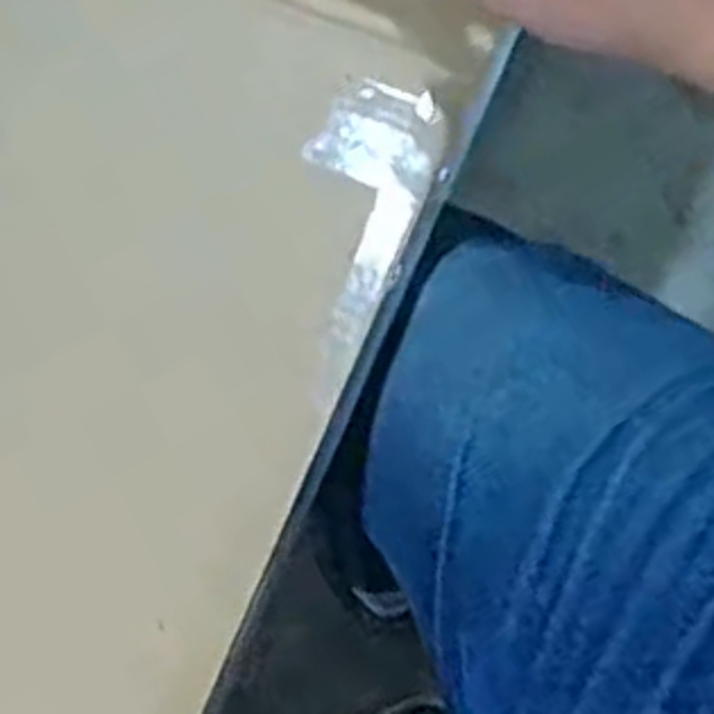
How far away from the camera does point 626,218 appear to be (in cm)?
130.7

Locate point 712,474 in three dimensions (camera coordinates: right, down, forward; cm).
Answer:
(13.5, 4.4, 48.8)

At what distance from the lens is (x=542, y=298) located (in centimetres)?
58.5

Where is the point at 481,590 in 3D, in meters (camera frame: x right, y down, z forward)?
(0.050, 0.092, 0.523)

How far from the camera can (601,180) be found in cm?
130.0

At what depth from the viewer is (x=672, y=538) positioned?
0.481m

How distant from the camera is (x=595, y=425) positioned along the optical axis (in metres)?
0.519

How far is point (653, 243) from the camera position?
1.308 m

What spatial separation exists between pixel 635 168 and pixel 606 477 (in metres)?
0.843

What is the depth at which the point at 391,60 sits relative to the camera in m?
0.583

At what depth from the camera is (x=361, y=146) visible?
1.973ft

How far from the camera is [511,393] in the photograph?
55.1 cm

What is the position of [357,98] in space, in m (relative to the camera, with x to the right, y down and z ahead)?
(0.000, -0.121, 0.592)
